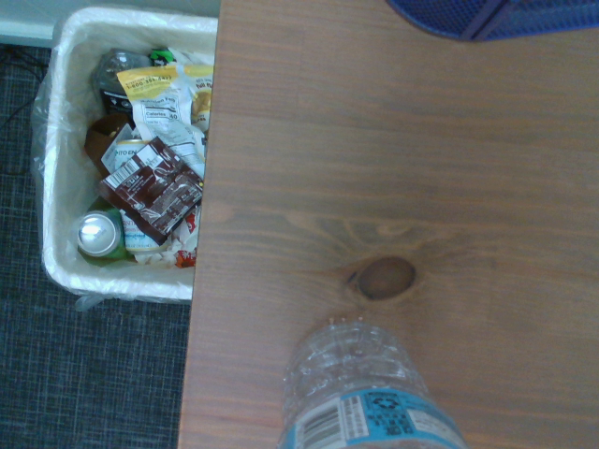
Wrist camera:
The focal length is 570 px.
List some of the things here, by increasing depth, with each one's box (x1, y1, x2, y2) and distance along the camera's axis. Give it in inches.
1. yellow white food wrapper: [117, 65, 206, 179]; 25.1 in
2. white trash bin: [32, 7, 218, 309]; 25.2 in
3. yellow white food wrapper: [184, 65, 213, 133]; 25.4 in
4. brown snack wrapper: [99, 138, 203, 244]; 27.1 in
5. brown cardboard piece: [84, 113, 129, 178]; 27.7 in

